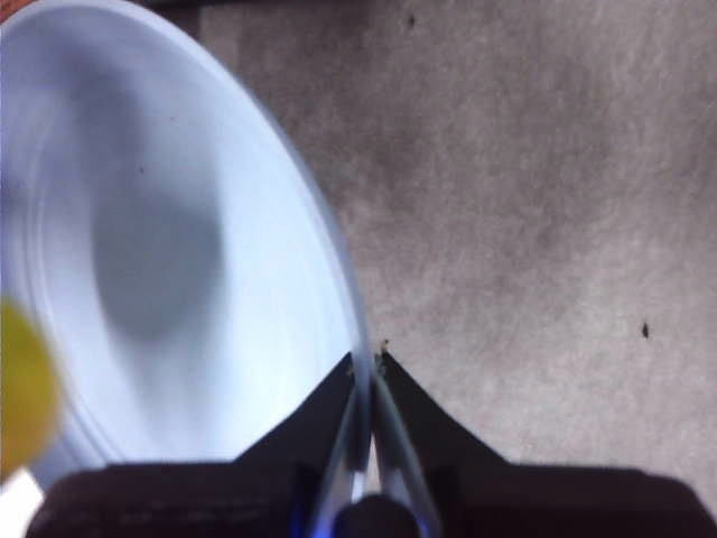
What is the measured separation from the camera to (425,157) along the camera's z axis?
0.239m

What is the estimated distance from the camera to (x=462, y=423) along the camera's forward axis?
0.238 metres

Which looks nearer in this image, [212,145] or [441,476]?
[441,476]

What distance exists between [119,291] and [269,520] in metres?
0.160

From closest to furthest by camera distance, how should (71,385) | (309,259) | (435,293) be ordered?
1. (309,259)
2. (71,385)
3. (435,293)

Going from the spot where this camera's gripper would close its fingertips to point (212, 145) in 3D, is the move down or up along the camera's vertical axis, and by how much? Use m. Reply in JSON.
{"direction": "up", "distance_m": 0.066}

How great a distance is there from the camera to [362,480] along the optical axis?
12.0 centimetres

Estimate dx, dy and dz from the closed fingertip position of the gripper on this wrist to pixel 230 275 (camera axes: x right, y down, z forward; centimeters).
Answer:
(-4.6, -2.7, 4.2)

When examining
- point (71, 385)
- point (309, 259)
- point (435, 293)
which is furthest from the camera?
point (435, 293)

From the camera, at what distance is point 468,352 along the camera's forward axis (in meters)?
0.234

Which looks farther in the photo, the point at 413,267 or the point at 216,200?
the point at 413,267

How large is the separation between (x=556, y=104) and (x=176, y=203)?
154 mm

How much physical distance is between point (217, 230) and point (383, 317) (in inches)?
4.50

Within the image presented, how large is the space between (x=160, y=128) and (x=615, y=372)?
0.192 m

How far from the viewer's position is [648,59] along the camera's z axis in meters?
0.192

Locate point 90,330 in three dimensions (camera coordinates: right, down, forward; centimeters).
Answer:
(-10.8, 2.4, 19.8)

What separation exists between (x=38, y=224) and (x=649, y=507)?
21.2cm

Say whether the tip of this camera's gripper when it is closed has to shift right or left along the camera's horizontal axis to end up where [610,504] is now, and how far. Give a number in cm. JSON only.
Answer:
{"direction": "right", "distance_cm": 2.5}

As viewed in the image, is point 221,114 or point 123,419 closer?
point 221,114

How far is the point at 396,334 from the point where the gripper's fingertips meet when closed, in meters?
0.130

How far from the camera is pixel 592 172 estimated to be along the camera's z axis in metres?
0.204

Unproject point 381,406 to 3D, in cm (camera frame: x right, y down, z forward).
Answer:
(0.3, 3.0, 10.9)

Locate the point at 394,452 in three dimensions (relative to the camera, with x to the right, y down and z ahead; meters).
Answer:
(0.005, 0.035, 0.097)

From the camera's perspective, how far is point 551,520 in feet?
0.175

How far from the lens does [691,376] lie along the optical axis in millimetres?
192

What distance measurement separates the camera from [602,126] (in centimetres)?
20.1
